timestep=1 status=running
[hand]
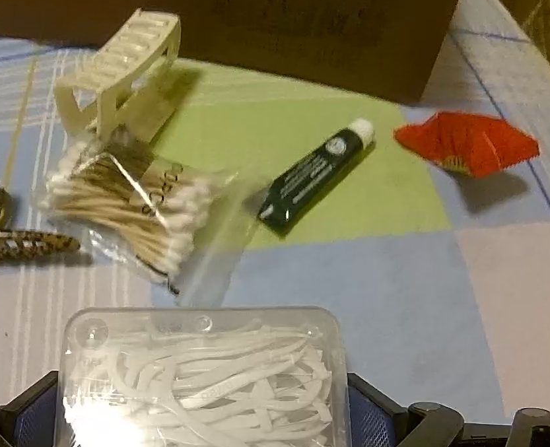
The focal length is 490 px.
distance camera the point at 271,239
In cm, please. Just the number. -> 22.0
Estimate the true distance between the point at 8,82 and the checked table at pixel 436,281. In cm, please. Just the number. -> 27.1
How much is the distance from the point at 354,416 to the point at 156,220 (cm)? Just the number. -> 11.9
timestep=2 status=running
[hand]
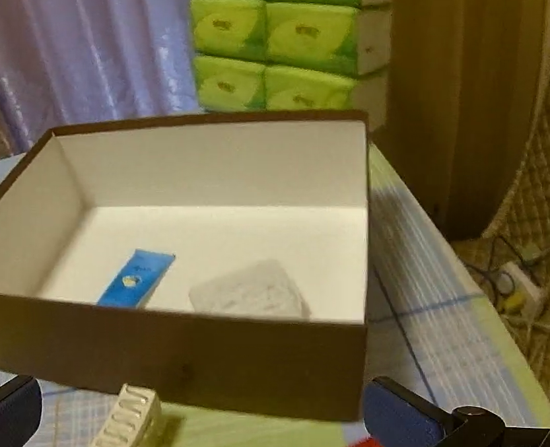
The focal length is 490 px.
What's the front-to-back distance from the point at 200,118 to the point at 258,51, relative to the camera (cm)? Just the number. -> 13.5
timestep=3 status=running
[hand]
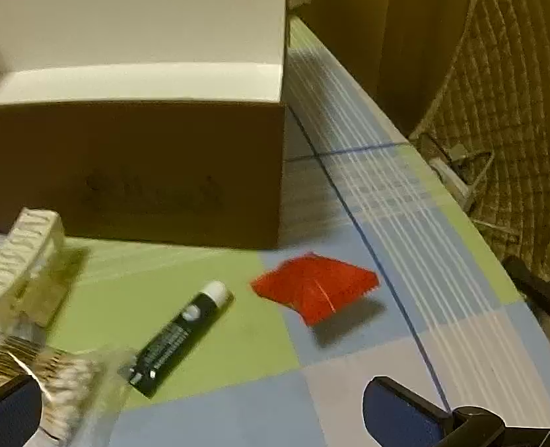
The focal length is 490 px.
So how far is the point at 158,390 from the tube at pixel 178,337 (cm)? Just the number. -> 3.2
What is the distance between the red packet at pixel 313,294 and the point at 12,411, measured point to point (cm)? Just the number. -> 18.4
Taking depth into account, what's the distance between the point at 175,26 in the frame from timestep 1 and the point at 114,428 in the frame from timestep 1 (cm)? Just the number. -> 20.8
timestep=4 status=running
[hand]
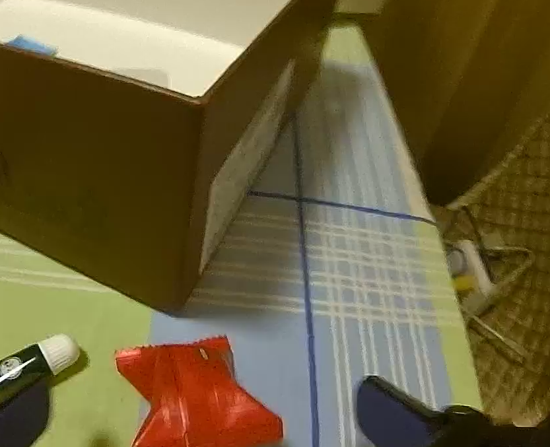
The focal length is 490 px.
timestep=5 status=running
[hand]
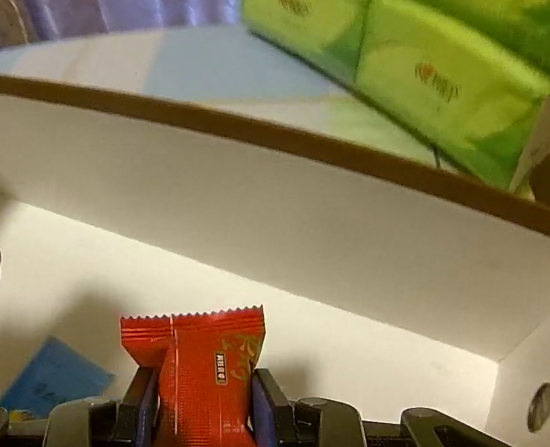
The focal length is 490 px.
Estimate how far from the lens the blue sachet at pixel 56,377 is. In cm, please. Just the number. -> 22.3
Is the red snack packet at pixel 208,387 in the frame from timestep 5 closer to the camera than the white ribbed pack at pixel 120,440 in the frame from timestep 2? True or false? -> true
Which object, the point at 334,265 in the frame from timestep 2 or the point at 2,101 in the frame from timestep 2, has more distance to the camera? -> point at 2,101 in the frame from timestep 2
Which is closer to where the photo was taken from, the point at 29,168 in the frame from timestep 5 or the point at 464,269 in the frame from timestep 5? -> point at 464,269 in the frame from timestep 5
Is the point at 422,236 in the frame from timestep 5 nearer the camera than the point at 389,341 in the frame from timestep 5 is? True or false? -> true
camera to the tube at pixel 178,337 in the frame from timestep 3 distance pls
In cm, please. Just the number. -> 26.8
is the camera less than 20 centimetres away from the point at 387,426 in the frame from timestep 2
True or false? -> true
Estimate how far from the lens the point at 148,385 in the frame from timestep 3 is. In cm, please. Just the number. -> 25.3
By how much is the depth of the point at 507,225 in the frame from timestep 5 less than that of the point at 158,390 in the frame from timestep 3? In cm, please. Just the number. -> 9.8
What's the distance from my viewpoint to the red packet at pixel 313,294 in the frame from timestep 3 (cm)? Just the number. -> 26.2
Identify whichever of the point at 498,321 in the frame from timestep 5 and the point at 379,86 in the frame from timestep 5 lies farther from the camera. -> point at 379,86 in the frame from timestep 5
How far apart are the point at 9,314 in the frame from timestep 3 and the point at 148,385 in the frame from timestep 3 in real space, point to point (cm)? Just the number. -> 9.1
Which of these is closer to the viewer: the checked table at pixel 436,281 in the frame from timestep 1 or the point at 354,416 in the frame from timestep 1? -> point at 354,416 in the frame from timestep 1
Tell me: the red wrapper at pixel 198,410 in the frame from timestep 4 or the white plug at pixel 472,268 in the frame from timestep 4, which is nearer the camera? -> red wrapper
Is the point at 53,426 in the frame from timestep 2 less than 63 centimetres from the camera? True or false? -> true
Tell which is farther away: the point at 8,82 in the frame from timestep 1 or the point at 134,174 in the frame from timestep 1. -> point at 8,82 in the frame from timestep 1
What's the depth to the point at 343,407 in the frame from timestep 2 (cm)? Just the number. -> 31.7
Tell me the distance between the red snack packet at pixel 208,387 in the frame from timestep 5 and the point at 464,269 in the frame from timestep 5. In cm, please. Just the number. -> 11.6
